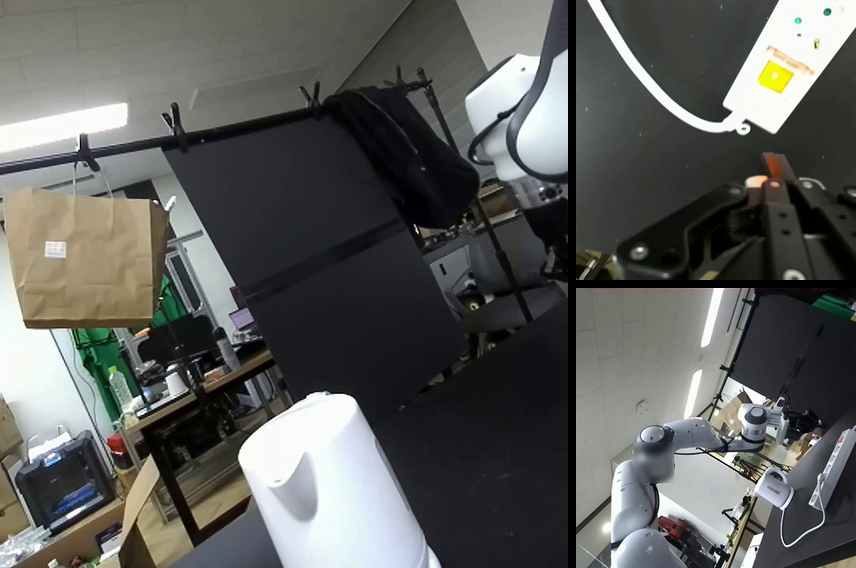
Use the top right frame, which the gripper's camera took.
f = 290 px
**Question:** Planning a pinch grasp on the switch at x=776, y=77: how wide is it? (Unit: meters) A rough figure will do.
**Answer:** 0.02 meters

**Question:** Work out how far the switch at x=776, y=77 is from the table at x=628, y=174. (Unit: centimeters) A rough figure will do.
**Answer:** 22 centimeters

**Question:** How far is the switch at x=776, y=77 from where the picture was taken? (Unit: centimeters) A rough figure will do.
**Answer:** 22 centimeters

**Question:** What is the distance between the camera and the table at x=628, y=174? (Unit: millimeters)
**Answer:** 353 millimeters

